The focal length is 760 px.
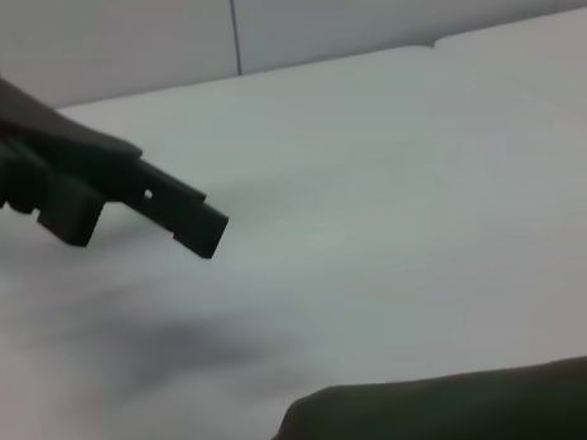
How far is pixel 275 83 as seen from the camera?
2.515ft

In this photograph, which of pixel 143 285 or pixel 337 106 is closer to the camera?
pixel 143 285

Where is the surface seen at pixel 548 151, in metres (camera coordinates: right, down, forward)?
(0.186, -0.050, 0.566)

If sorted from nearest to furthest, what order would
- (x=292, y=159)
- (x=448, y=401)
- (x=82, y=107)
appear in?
(x=448, y=401) < (x=292, y=159) < (x=82, y=107)

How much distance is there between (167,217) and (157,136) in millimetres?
281

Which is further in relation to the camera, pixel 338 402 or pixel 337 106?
pixel 337 106

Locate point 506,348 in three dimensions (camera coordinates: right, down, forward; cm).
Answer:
(10.1, 6.1, 37.0)

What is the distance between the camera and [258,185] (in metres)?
0.56

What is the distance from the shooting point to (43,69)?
731 mm

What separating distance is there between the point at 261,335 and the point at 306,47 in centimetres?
49.1

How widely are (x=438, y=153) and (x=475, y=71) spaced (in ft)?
0.66

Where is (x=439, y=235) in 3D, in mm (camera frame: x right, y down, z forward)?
(89, 9, 471)

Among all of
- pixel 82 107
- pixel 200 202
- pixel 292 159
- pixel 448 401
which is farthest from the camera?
pixel 82 107

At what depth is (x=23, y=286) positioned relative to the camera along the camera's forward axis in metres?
0.46

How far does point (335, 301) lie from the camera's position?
1.365 ft

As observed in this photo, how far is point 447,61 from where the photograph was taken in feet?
2.58

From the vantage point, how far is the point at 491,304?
1.322ft

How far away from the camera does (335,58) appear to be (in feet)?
2.73

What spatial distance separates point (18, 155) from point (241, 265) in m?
0.15

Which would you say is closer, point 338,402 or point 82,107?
point 338,402

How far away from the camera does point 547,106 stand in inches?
25.48

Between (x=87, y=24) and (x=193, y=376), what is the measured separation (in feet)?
1.54

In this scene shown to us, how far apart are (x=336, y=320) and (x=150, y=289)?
0.12m
